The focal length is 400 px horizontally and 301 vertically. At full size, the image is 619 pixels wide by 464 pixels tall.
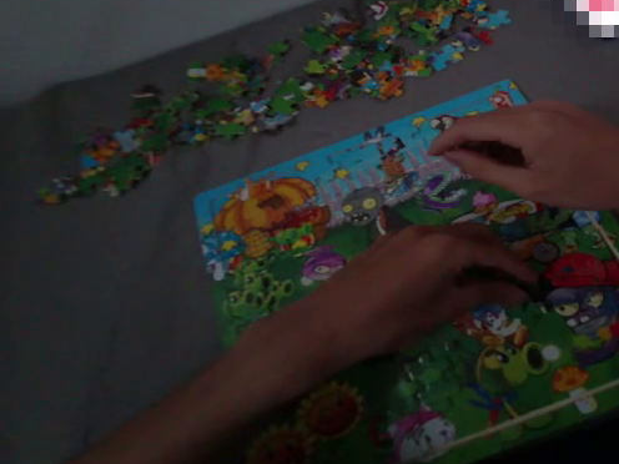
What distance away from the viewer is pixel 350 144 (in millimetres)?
353

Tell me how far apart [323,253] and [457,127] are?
18.8 centimetres

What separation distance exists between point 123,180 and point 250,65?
17.6 cm

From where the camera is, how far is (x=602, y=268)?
0.229 m

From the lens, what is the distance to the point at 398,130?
32.9cm

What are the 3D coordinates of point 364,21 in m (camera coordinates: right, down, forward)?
(0.033, -0.263, 0.363)

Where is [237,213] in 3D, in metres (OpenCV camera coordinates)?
(-0.055, -0.023, 0.401)

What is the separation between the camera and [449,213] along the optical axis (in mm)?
296

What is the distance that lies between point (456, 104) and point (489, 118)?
0.143 metres

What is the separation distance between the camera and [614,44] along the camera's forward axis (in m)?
0.231

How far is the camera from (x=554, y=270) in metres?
0.247

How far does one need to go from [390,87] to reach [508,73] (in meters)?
0.107

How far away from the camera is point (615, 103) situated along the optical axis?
8.96 inches

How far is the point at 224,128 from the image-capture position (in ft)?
1.380

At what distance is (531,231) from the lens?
0.861 feet

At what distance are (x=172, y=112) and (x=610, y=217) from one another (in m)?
0.417

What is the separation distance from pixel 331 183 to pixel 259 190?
0.216 feet

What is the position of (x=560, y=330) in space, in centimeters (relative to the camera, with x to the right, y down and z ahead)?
(14.8, 9.0, 24.2)
